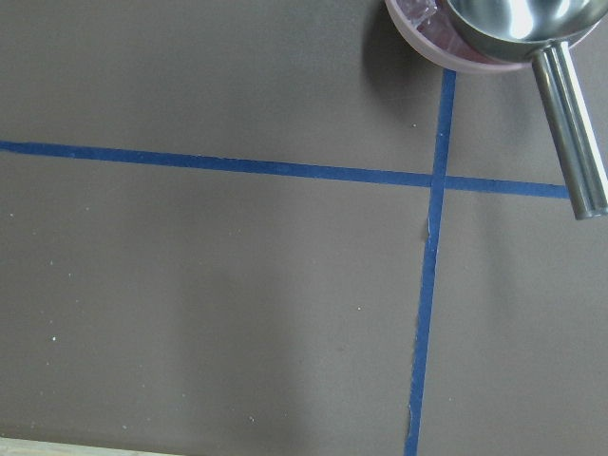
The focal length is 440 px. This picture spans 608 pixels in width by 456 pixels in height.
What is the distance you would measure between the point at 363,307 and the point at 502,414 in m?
0.14

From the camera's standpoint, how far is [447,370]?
0.35 meters

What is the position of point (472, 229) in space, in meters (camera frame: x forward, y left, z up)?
(0.341, -0.130, -0.002)

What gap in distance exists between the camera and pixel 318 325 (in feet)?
1.15

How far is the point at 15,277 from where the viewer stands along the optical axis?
357 millimetres

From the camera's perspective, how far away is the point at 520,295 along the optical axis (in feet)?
1.12

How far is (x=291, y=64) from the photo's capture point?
1.118 feet

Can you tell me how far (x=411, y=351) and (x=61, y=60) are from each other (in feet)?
1.18

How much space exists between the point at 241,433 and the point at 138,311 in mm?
130

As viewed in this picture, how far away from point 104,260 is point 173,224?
6.3cm

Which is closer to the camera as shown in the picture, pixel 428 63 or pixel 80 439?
pixel 428 63

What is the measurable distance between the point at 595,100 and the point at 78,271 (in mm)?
425

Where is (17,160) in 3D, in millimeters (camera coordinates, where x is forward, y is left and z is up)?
(353, 231, 54)

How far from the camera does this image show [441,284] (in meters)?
0.34

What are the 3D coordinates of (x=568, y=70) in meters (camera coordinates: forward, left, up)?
(0.235, -0.141, 0.084)

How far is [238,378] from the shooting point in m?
0.35

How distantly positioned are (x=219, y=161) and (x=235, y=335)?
5.48 inches

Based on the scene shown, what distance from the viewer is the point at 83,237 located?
1.159ft

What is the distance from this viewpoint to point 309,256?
347 millimetres

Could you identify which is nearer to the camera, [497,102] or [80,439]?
[497,102]
